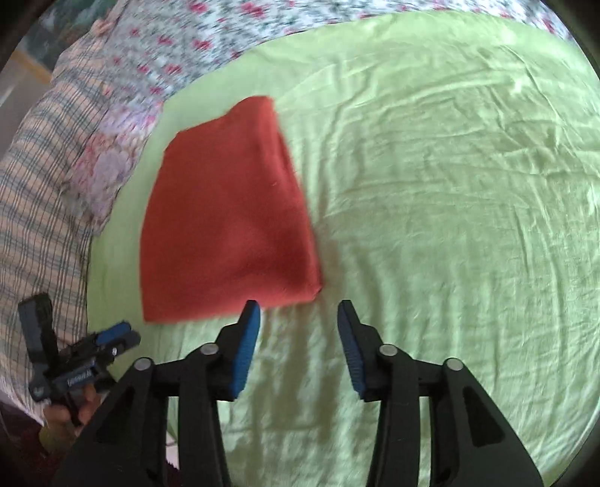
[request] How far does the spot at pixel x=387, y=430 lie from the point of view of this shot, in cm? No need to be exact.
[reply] 4
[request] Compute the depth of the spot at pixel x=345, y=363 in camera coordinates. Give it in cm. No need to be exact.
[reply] 15
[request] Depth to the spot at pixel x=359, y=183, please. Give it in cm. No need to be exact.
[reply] 20
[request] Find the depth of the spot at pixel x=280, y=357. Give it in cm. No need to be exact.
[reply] 17
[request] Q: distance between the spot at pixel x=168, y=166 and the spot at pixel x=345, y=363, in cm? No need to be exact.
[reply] 35
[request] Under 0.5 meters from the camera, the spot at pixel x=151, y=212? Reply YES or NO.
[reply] YES.
